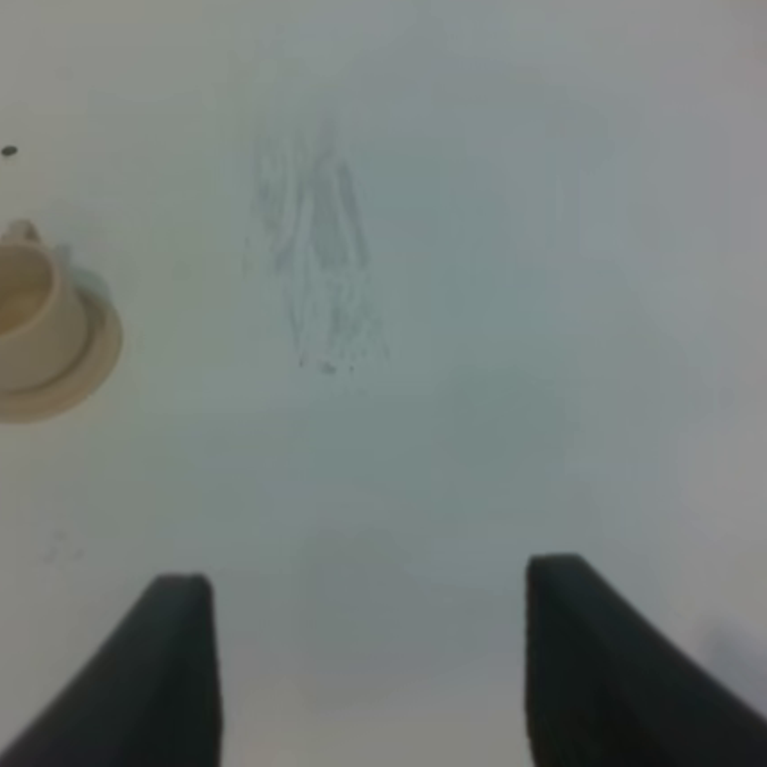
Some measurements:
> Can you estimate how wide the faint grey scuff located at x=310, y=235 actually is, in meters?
0.05 meters
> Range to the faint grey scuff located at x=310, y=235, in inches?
20 inches
